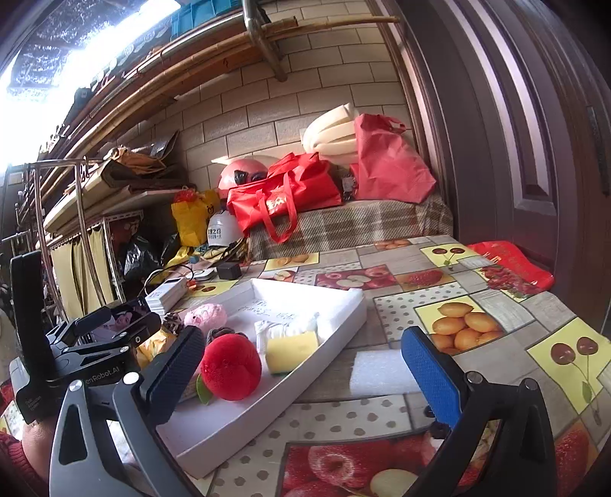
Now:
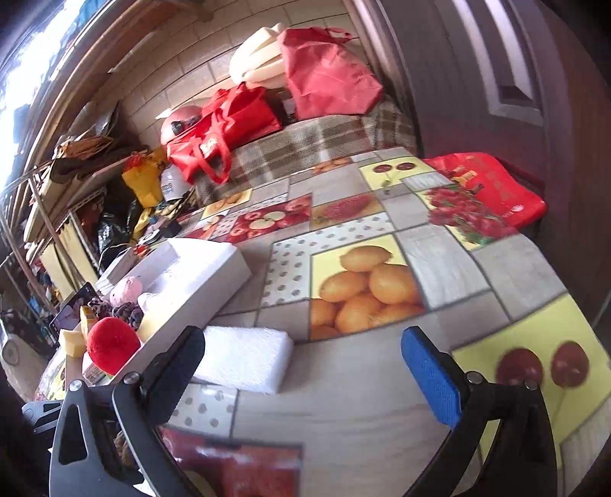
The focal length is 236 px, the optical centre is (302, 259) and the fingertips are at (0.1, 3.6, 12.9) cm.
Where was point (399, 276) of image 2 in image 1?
[483, 318]
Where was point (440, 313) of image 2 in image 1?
[513, 334]
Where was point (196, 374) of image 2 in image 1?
[353, 392]
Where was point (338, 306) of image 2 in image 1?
[452, 336]
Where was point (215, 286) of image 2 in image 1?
[352, 323]
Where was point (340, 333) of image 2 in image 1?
[460, 351]
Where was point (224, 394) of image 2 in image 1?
[391, 400]
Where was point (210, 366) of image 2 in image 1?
[380, 379]
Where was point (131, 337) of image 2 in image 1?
[259, 360]
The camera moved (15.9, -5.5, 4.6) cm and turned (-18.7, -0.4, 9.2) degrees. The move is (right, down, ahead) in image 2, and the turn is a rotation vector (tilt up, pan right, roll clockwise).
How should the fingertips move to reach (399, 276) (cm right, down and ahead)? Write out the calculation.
Same point in image 1: (483, 318)
Lens distortion: too large to triangulate
Depth by eye: about 19.7 cm
Right of the camera: about 8.6 cm
Down from the camera: about 1.5 cm
Offset = (right, down, depth) - fingertips = (8.6, 1.5, 19.7) - (0.1, 3.6, 12.9) = (8.5, -2.1, 6.8) cm
Is that point where the fingertips would close? no
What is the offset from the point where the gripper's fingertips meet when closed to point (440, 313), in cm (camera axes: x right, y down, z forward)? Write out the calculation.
Same point in image 1: (513, 334)
Lens distortion: too large to triangulate
Depth by eye: about 15.1 cm
Right of the camera: about 10.3 cm
Down from the camera: about 4.0 cm
Offset = (right, down, depth) - fingertips = (10.3, 4.0, 15.1) - (0.1, 3.6, 12.9) = (10.2, 0.4, 2.2) cm
Is that point where the fingertips would close? no
